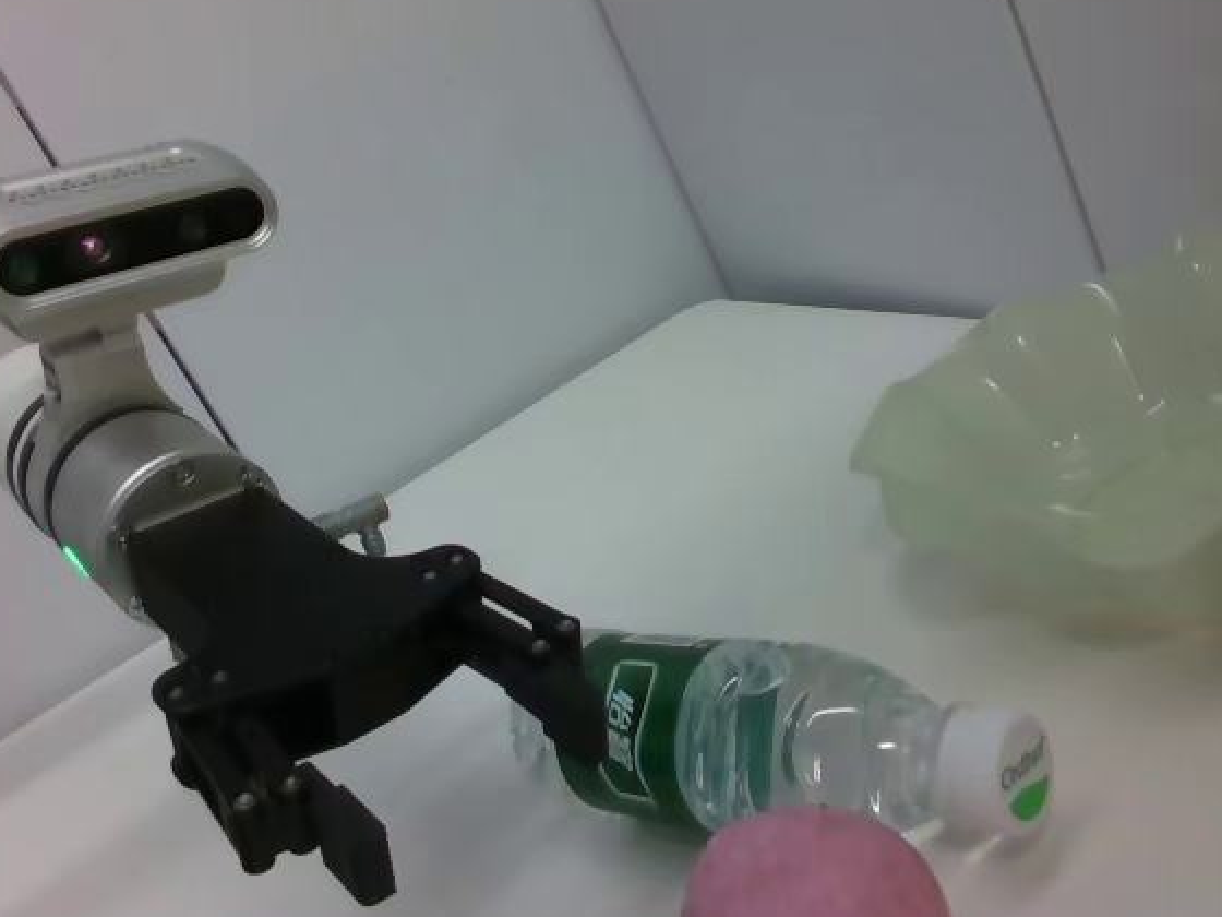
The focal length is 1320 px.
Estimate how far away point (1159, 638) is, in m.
0.42
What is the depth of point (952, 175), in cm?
65.6
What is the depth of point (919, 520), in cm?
45.6
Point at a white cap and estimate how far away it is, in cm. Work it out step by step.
Location: (991, 787)
Edge pixels: (986, 833), (1001, 710)
Size in pixels = sqrt((1001 - 986)**2 + (833 - 710)**2) = 124 px
Real size ~ 3.1 cm
Depth = focal length * real size / size in pixels = 1320 * 3.1 / 124 = 33.0 cm
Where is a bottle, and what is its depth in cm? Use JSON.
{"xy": [725, 728], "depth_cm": 38.3}
